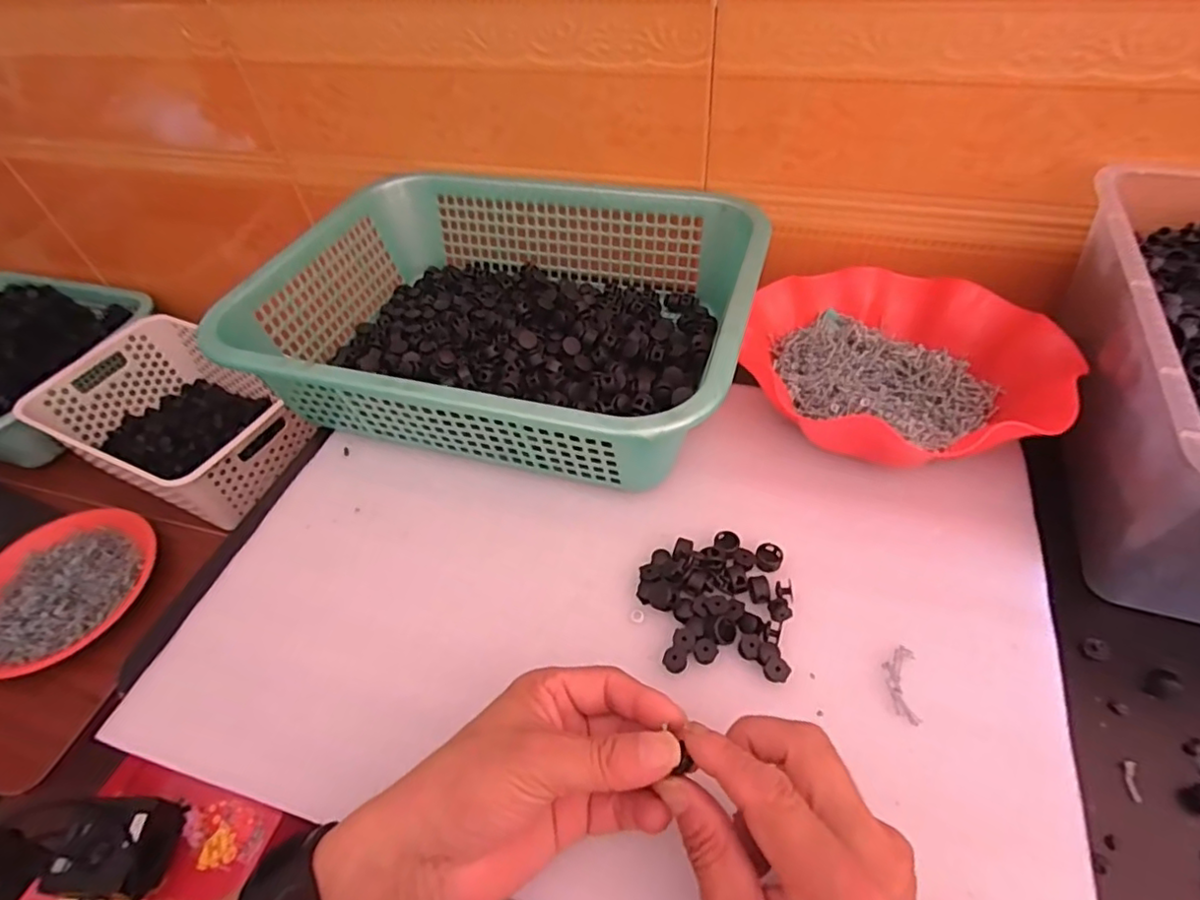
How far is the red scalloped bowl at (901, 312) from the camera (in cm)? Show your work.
Opposite edges: (740, 348), (1079, 397)
Real span ≈ 25.4 cm
Span in pixels = √((1079 - 740)² + (397 - 348)²) = 343 px
Focal length ≈ 610 px
Depth = focal length × real span / span in pixels = 610 × 25.4 / 343 = 45.2 cm
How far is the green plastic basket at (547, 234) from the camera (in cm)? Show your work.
Opposite edges: (225, 294), (726, 394)
Real span ≈ 42.4 cm
Span in pixels = √((726 - 225)² + (394 - 294)²) = 511 px
Depth = focal length × real span / span in pixels = 610 × 42.4 / 511 = 50.6 cm
